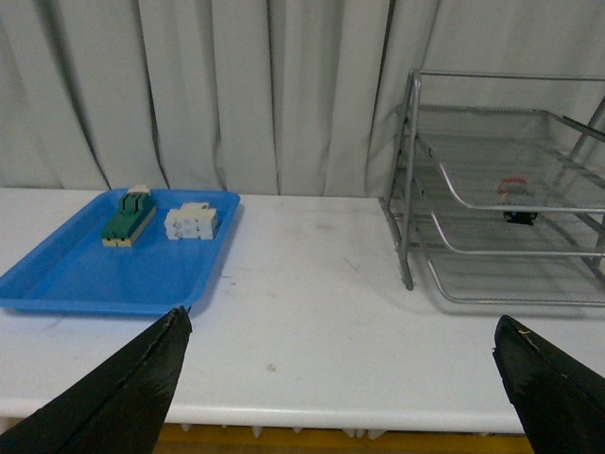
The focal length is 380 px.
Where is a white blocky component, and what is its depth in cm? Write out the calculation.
Location: (194, 219)
Edges: (164, 221), (216, 220)
Size in the image = √((216 − 164)² + (221 − 220)²) = 52 px
True size ≈ 8.1 cm
Distance from the camera = focal length × true size ÷ size in the image = 380 × 8.1 ÷ 52 = 59.2 cm
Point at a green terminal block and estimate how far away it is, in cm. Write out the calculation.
Location: (125, 227)
Edges: (118, 211), (143, 229)
Size in the image = √((143 − 118)² + (229 − 211)²) = 31 px
True size ≈ 5.1 cm
Distance from the camera = focal length × true size ÷ size in the image = 380 × 5.1 ÷ 31 = 62.5 cm
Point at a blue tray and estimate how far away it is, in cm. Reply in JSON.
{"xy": [72, 274], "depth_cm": 53.0}
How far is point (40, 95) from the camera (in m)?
0.62
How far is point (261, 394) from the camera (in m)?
0.37
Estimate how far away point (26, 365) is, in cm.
39.8
